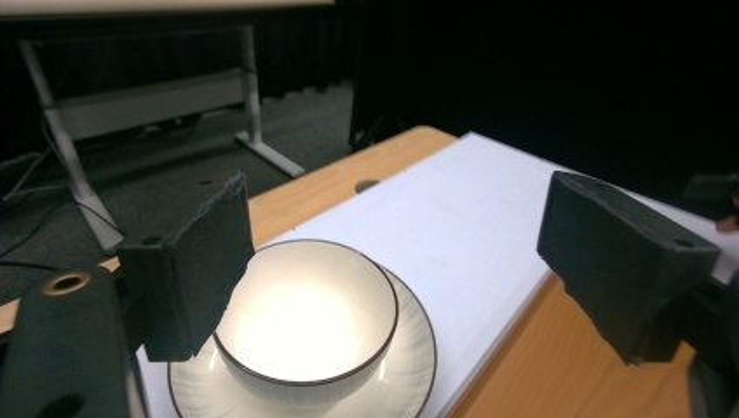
Please verify whether the lens is less than 100 centimetres from point (457, 178). Answer: yep
Tell me the distance between point (616, 269) and point (602, 230). Roughly is fine. Don't use digits. Answer: one centimetre
Depth estimate for point (656, 389), please. Roughly is fine. Don't use digits. Answer: twenty-nine centimetres
Find the distance between point (602, 230) and the camera. Roughly is fine. Don't use digits. Answer: eight centimetres
